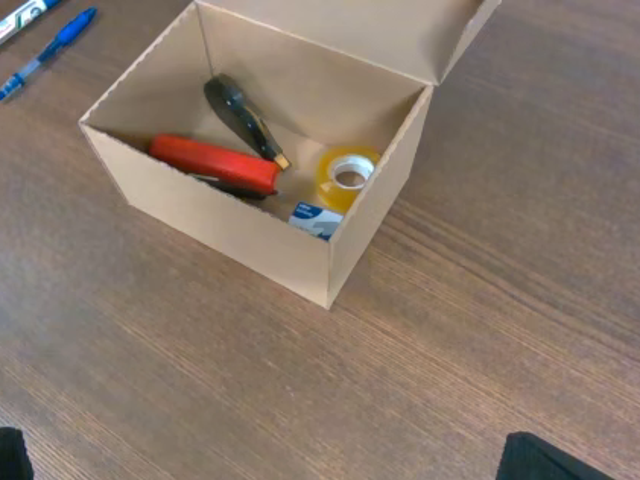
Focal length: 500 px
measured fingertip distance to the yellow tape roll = 33.3 centimetres.
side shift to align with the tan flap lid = 9.9 centimetres right.
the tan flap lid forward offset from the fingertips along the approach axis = 30.7 centimetres.
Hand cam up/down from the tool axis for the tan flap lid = Up.
